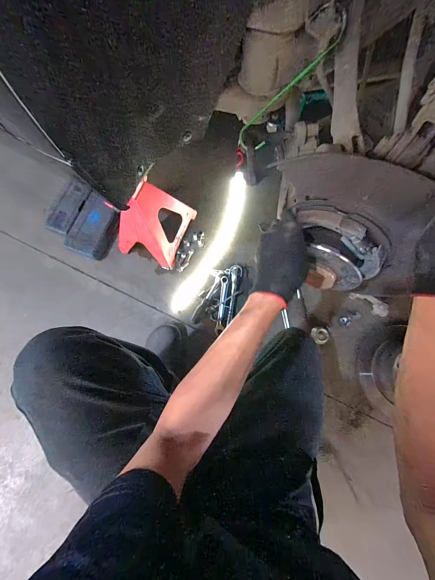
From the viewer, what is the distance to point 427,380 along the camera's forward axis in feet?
0.825

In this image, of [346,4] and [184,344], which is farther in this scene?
[184,344]

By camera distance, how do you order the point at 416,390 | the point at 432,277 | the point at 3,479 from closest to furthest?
the point at 416,390 < the point at 3,479 < the point at 432,277

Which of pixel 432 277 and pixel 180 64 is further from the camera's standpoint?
pixel 432 277

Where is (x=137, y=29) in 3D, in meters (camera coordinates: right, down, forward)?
(-0.120, -0.392, 0.343)

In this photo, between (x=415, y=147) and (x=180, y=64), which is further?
(x=180, y=64)

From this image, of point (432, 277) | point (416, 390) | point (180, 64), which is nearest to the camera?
point (416, 390)

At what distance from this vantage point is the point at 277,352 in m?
0.524

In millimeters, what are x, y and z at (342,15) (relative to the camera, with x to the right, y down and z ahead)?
(155, -341, 285)

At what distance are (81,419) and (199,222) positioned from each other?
0.723m

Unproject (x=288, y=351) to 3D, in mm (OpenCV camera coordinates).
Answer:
(166, 143, 535)

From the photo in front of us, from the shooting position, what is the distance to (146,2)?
0.328 metres

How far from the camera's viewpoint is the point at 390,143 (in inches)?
10.92

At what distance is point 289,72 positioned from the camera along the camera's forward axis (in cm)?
36.4

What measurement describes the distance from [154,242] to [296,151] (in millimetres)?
485

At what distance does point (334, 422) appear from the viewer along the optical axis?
27.75 inches

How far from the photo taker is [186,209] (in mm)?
821

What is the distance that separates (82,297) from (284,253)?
765mm

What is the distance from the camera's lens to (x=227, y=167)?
2.608 ft

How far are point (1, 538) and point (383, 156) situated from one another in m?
1.271

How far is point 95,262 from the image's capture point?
0.838 metres

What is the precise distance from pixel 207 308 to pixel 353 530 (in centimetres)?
73.6

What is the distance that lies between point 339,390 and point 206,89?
84.2 cm
